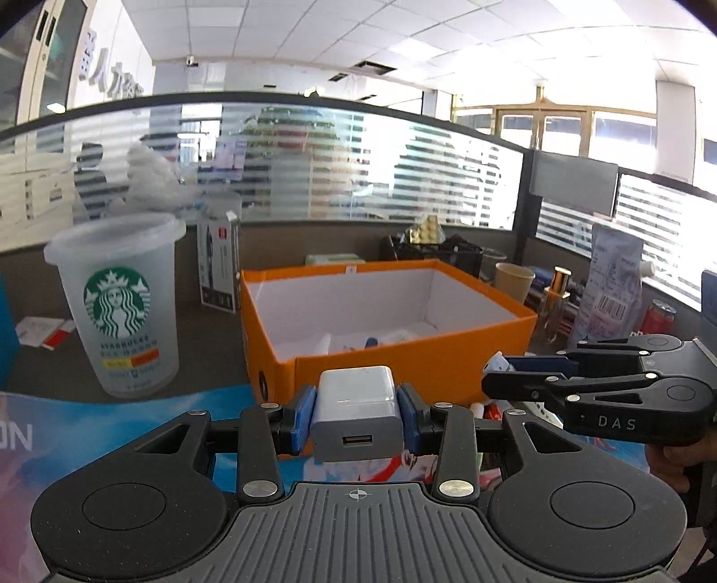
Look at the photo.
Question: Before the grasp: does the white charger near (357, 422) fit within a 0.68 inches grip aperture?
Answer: No.

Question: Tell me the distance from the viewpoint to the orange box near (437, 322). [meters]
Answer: ~0.504 meters.

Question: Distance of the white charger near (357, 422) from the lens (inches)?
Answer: ~4.4 inches.

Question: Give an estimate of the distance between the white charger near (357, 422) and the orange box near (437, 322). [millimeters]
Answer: ~410 millimeters.

